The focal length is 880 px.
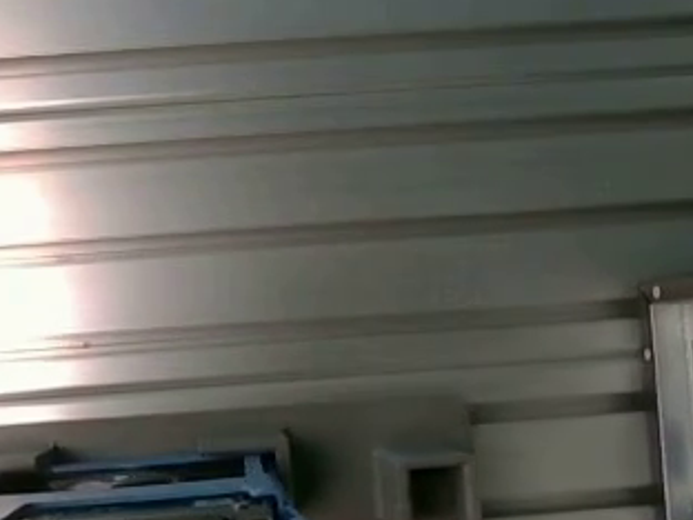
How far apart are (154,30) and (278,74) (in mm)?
56

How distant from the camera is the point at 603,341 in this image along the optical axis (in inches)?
15.22

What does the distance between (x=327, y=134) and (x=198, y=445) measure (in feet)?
0.463

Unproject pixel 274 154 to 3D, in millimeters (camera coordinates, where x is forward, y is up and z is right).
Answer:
(374, 44, -31)

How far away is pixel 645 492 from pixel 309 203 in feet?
0.615

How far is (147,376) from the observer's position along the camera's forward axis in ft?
1.176

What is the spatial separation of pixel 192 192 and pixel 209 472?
0.125 m

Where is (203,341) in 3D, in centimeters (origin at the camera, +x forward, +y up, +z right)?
(36.3, -3.4, -6.0)

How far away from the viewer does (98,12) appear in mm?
370

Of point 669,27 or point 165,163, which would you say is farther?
point 669,27

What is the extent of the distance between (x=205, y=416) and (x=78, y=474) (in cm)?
6.1

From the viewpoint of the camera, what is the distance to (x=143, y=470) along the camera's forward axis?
0.319 metres

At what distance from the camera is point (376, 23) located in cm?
38.6

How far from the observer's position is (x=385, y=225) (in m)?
0.378

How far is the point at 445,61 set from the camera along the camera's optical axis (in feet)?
1.275

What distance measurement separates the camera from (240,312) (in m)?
0.366

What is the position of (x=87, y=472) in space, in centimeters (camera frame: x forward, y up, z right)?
(32.0, -8.0, -9.8)

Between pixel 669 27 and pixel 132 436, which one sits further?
pixel 669 27

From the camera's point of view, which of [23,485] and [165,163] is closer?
[23,485]

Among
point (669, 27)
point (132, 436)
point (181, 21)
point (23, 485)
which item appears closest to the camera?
point (23, 485)

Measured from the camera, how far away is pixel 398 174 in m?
0.381

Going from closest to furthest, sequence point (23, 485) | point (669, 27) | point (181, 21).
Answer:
point (23, 485) < point (181, 21) < point (669, 27)

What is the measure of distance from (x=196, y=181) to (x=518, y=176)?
13.7 centimetres
